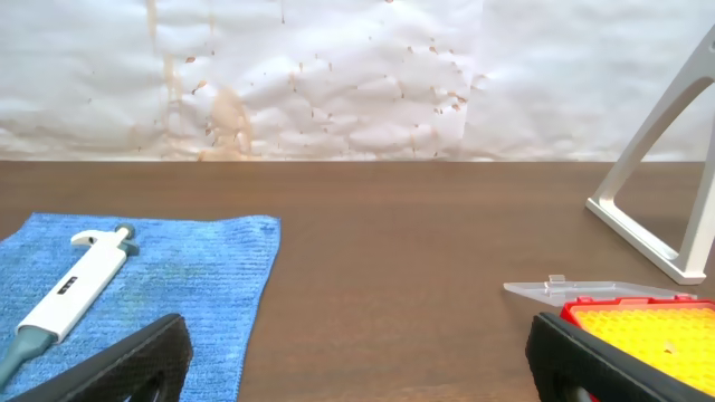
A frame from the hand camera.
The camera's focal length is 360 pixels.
gripper tip distance to the blue cloth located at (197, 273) ... 315 millimetres
